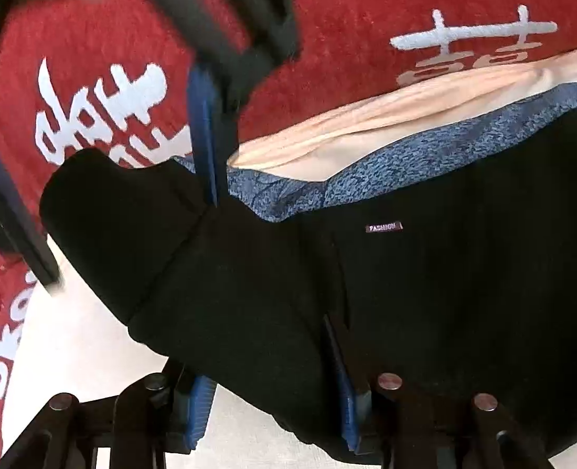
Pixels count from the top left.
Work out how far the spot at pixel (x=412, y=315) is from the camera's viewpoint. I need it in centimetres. The spot at pixel (x=412, y=315) sits about 16.2 cm away.
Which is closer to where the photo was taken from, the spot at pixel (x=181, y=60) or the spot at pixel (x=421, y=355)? The spot at pixel (x=421, y=355), it seems.
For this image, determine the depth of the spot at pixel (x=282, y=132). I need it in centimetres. Looks like 28.8 cm.
